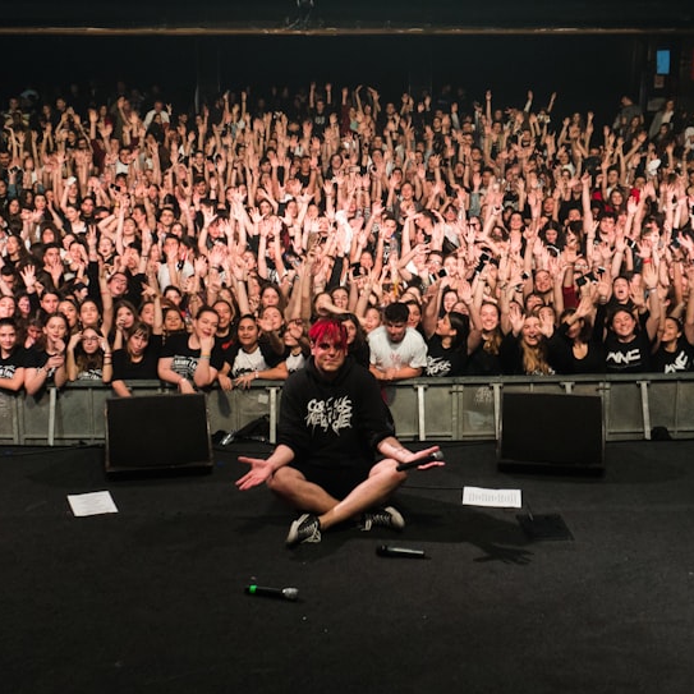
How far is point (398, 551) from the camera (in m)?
5.63
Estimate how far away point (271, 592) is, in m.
5.13
